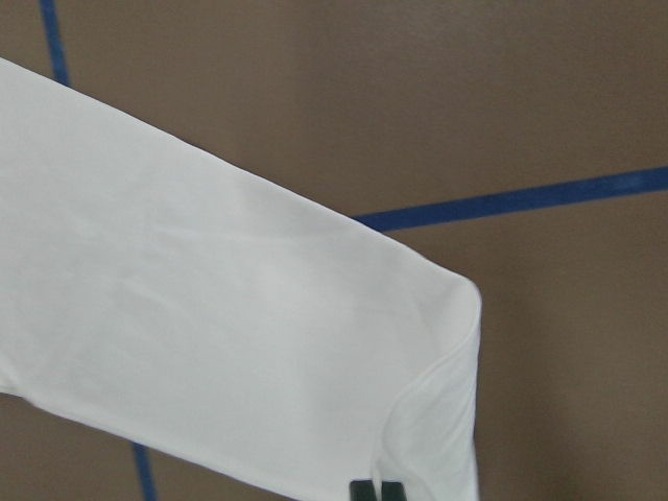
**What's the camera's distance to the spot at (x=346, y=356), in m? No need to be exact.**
The spot at (x=346, y=356) sits about 0.25 metres away.

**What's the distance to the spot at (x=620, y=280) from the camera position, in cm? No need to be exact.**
Roughly 22 centimetres from the viewpoint.

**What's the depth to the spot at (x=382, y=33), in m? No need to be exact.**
The spot at (x=382, y=33) sits about 0.23 metres away.

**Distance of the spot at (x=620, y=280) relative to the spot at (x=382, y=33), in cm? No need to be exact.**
About 16 centimetres.

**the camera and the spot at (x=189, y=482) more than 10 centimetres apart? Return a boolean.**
True

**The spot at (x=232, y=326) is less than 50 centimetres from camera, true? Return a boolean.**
True

